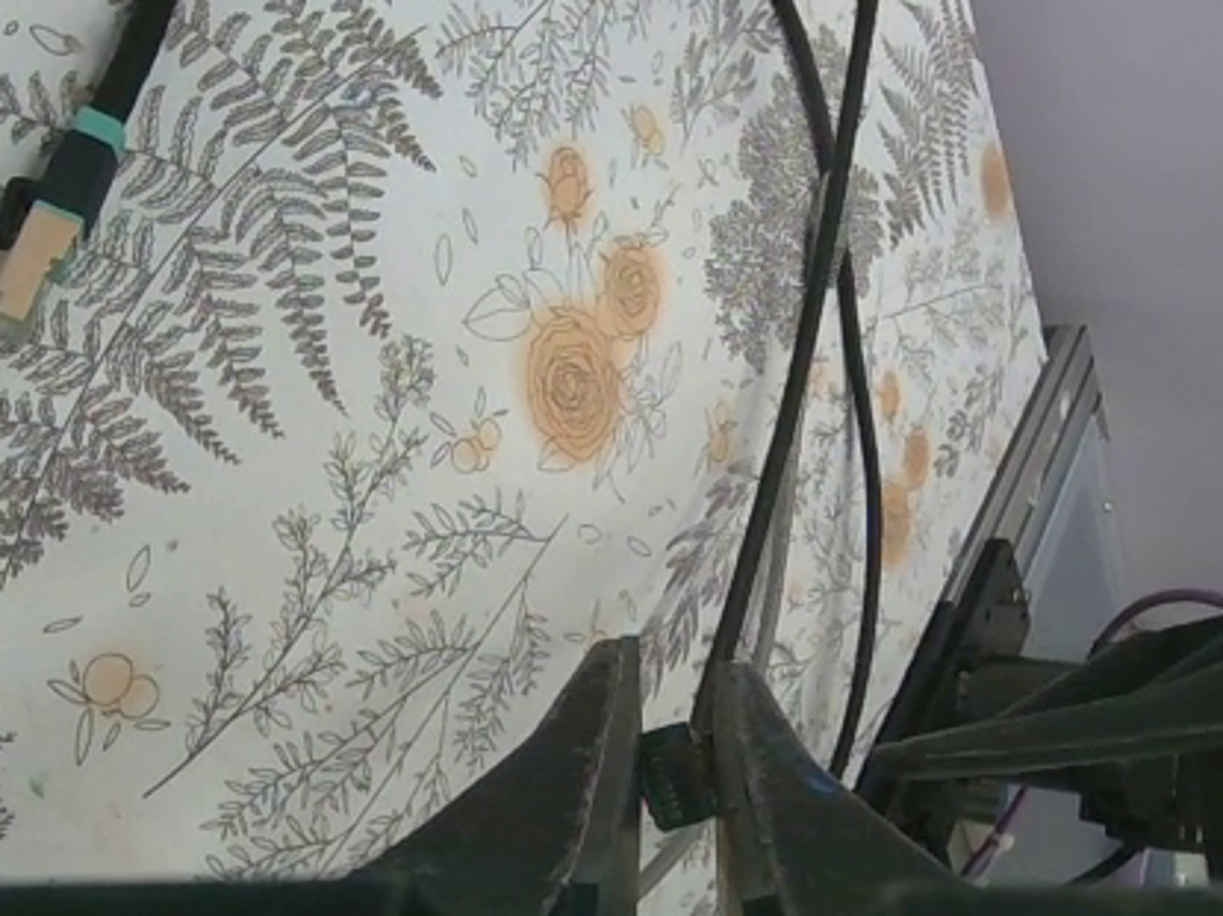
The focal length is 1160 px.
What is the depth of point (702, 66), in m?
0.38
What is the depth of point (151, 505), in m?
0.23
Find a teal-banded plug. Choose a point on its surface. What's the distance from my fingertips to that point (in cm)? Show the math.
Where the fingertips would meet: at (679, 681), depth ≈ 14.9 cm
Teal-banded plug: at (48, 213), depth ≈ 19.7 cm
Forward = object depth - fingertip depth = 19.7 - 14.9 = 4.8 cm
Right of the fingertips ≈ -10.9 cm
Down from the fingertips ≈ -7.4 cm
Distance = sqrt(forward^2 + right^2 + down^2) = sqrt(4.8^2 + (-10.9)^2 + (-7.4)^2) = 14.0 cm
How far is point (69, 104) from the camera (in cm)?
21.1
